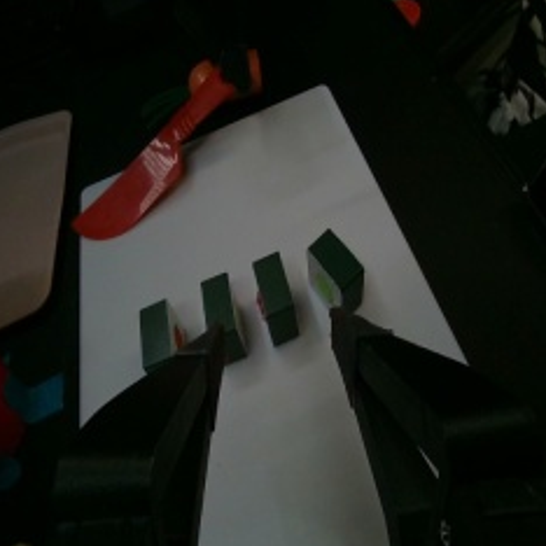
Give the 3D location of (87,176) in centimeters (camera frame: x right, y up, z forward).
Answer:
(-19.7, 7.7, 38.6)

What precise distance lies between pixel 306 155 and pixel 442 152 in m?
0.122

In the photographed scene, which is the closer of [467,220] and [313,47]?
[467,220]

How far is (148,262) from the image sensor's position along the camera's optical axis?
0.326 m

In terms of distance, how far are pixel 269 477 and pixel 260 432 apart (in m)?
0.023

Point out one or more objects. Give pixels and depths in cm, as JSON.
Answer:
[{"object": "sushi roll", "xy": [276, 297], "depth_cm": 24.8}]

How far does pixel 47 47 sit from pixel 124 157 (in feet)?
0.781

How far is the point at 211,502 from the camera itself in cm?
23.7

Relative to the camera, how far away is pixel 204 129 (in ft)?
1.271

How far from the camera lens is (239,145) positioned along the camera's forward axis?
369mm

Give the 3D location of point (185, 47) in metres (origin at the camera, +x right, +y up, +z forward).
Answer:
(-0.109, 0.212, 0.455)

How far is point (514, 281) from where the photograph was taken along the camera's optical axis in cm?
26.9

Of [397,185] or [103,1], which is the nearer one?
[397,185]

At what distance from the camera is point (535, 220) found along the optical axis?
0.283 m

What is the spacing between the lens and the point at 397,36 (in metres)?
0.406

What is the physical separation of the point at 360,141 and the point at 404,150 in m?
0.041

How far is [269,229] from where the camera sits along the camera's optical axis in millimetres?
322

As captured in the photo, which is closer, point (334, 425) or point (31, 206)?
point (334, 425)
